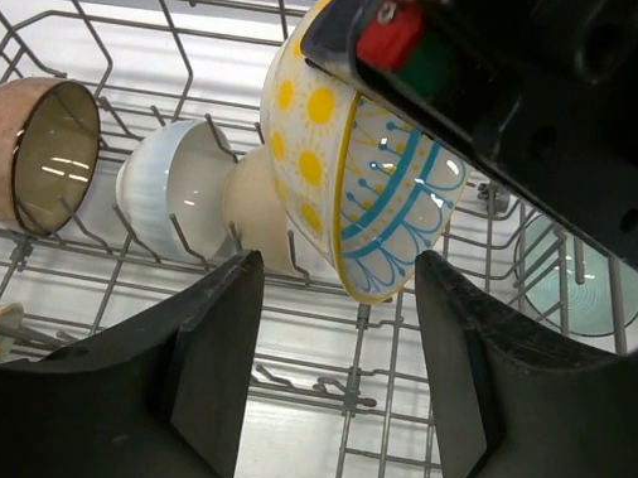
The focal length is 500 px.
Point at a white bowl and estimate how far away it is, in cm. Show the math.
Location: (174, 174)
Edges: (166, 256), (180, 122)
Span in the image = √((180 − 166)² + (256 − 122)²) = 135 px
Actual span ≈ 10.6 cm
Distance = focal length × actual span ÷ span in the image = 500 × 10.6 ÷ 135 = 39.3 cm
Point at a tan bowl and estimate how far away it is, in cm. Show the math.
Location: (25, 115)
Edges: (25, 78), (25, 231)
Span in the image = 231 − 78 = 153 px
Actual span ≈ 11.5 cm
Distance = focal length × actual span ÷ span in the image = 500 × 11.5 ÷ 153 = 37.6 cm
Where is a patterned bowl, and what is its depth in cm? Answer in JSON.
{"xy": [368, 188], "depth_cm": 21.1}
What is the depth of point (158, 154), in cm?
36.3
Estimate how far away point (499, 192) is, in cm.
47.3
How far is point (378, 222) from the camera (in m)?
0.204
